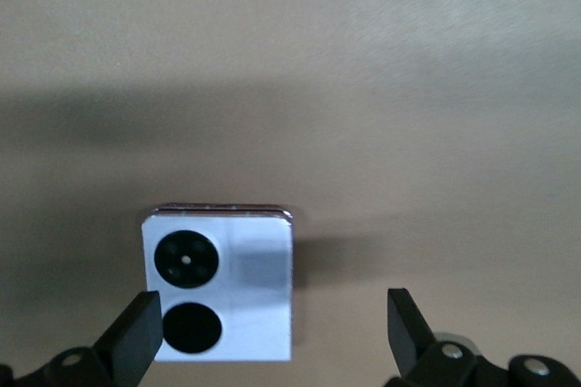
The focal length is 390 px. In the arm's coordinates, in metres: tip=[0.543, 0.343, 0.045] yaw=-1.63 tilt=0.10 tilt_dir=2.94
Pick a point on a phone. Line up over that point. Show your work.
Phone: pixel (229, 285)
Where the gripper would land: (278, 270)
Offset right in the picture ≈ -0.024 m
Offset up in the picture ≈ -0.007 m
Picture right, in the arm's axes = (cos(yaw), sin(yaw)) = (cos(-1.63), sin(-1.63)) = (-0.059, -0.998)
Picture up, in the arm's axes = (-sin(yaw), cos(yaw)) = (0.998, -0.059)
Move = offset right * picture right + offset up * picture up = -0.024 * (-0.059, -0.998) + (-0.007) * (0.998, -0.059) = (-0.006, 0.024) m
Goal = tip + move = (0.543, 0.343) + (-0.006, 0.024) = (0.537, 0.367) m
Distance to move = sqrt((-0.006)^2 + 0.024^2) = 0.025 m
Lined up already (within 0.02 m)? 0.025 >= 0.02, so no
